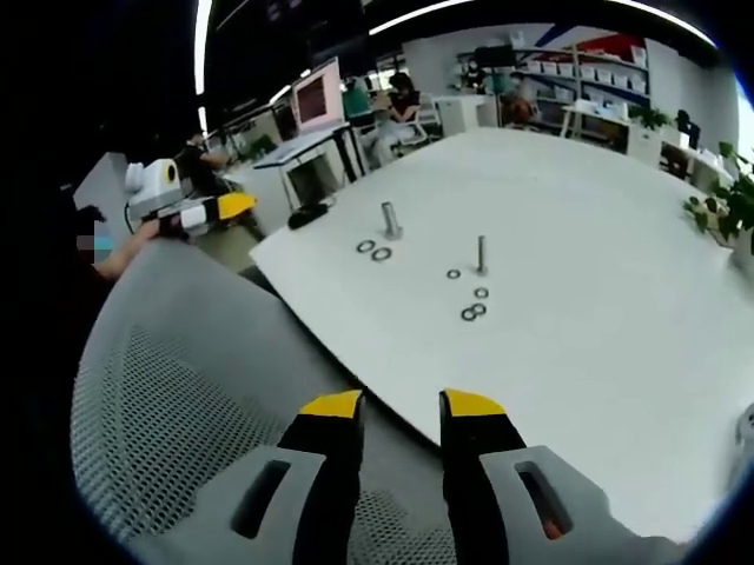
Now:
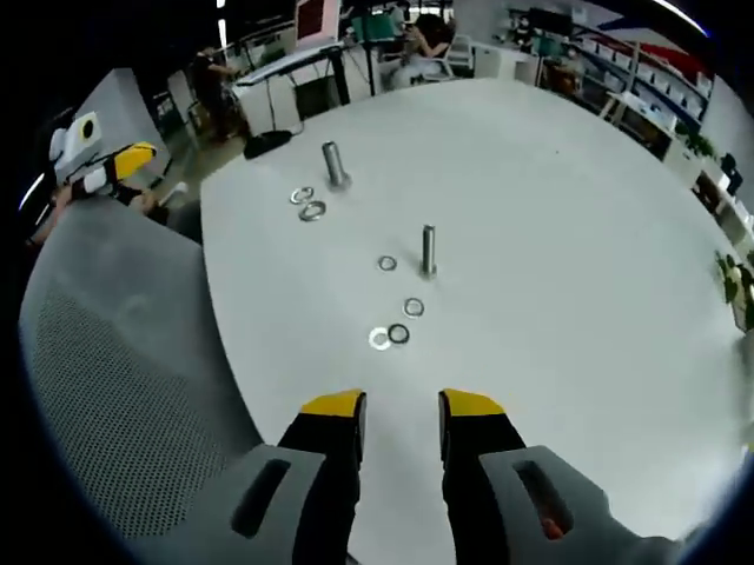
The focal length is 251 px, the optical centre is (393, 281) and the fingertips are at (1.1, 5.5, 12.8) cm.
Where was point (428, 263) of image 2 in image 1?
[482, 264]
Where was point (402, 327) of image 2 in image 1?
[480, 304]
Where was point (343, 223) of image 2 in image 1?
[408, 257]
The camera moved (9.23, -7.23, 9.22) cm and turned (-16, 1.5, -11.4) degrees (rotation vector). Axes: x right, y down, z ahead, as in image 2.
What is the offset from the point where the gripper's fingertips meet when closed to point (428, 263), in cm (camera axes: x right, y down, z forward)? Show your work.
Match in image 1: (482, 264)
Lens distortion: too large to triangulate
Depth: about 21.6 cm
Right of the camera = (x - centre x) * depth / focal length = (428 - 393) * 21.6 / 251 = 3.0 cm
Down from the camera = (y - centre y) * depth / focal length = (263 - 281) * 21.6 / 251 = -1.5 cm
Offset = (right, down, depth) - fingertips = (3.0, -1.5, 21.6) - (1.1, 5.5, 12.8) = (1.9, -7.0, 8.8) cm
Between the fingers? no
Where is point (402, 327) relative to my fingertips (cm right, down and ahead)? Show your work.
Match in image 1: (480, 304)
Lens distortion: small
Corrected for the turn = (480, 304) rotated by (16, -1.5, 11.4) degrees = (474, 250)
Disparity in y = 250 - 327 = -77 px
Pixels from centre = 250 - 281 = -31 px
Depth = (focal length * move down - pixels from centre * move ahead) / disparity = (251 * (-7.23) - (-31) * 9.22) / (-77) = (-1814.73 - (-285.82)) / (-77) = -1528.91 / (-77) = 19.9 cm
Right of the camera = (x - centre x) * depth / focal length = (402 - 393) * 19.9 / 251 = 0.7 cm
Down from the camera = (y - centre y) * depth / focal length = (327 - 281) * 19.9 / 251 = 3.6 cm
Offset = (right, down, depth) - fingertips = (0.7, 3.6, 19.9) - (1.1, 5.5, 12.8) = (-0.4, -1.9, 7.1) cm
Between the fingers? no
